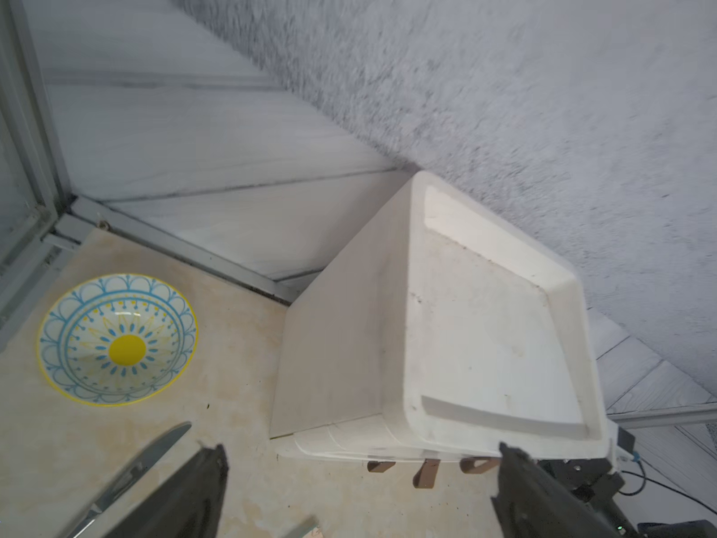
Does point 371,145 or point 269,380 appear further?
point 269,380

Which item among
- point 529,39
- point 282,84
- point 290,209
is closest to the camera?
point 529,39

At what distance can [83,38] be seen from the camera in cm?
23.1

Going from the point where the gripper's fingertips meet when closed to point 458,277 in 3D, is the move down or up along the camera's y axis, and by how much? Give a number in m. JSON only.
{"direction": "up", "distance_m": 0.046}

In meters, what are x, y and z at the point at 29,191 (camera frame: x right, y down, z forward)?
(-0.334, -0.074, 0.293)

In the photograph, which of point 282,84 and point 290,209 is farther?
point 290,209

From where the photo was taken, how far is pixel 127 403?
0.276 m

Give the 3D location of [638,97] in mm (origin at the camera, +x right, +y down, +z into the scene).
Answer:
(210, -121, 240)

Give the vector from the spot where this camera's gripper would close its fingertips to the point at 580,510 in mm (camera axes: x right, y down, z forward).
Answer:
(52, -5, -28)

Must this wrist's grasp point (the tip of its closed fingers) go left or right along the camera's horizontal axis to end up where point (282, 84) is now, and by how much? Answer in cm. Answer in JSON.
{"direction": "left", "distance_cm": 5.8}

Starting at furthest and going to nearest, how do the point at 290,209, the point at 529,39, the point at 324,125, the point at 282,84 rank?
the point at 290,209 > the point at 324,125 > the point at 282,84 > the point at 529,39

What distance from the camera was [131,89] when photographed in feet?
0.849

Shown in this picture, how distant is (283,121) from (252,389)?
0.296 m

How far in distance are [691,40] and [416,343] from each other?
25.9 cm

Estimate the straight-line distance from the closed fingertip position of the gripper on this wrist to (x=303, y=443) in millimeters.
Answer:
242

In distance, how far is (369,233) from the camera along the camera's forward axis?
295 mm

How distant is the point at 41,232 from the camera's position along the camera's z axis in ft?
1.043

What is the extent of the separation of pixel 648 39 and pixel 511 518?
0.287 metres

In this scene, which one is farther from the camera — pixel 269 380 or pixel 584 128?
pixel 269 380

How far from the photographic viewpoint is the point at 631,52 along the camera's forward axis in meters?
0.219

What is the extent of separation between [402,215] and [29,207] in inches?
15.14

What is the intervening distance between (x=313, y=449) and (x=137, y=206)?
0.340 metres

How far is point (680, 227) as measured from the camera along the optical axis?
1.094 feet

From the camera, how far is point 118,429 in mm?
287

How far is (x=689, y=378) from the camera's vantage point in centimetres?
58.4

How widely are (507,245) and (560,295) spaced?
0.108 metres

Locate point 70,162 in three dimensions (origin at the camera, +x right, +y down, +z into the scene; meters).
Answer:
(-0.315, -0.109, 0.319)
